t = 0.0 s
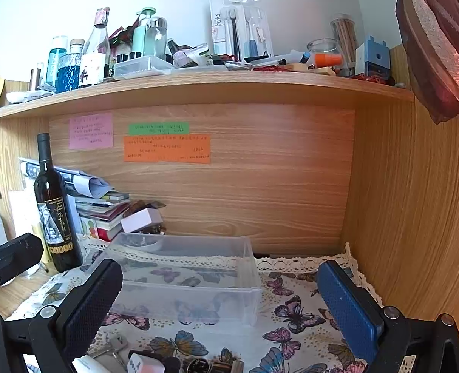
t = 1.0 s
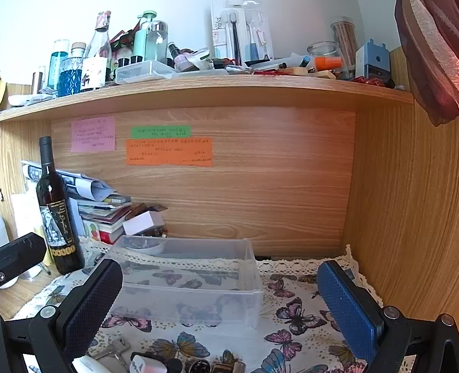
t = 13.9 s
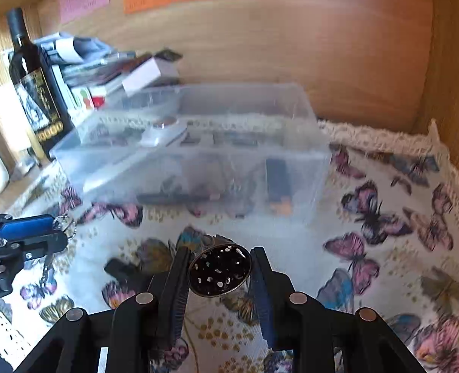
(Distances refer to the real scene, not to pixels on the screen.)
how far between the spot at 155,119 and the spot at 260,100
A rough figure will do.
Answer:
16 cm
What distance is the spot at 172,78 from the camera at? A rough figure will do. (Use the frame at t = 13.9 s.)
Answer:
35 cm
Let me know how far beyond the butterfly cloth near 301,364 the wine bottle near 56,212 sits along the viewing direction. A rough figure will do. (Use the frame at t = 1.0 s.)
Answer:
13 cm
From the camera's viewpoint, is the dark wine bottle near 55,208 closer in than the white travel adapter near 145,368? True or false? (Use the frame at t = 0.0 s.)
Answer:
false
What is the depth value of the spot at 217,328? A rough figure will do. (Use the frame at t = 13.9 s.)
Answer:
14 cm
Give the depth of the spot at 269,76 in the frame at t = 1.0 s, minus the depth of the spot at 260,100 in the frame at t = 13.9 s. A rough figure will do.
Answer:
-4 cm
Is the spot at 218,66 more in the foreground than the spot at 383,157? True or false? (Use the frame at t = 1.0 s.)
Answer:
true
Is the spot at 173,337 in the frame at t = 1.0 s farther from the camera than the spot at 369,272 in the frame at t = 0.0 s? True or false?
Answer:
false
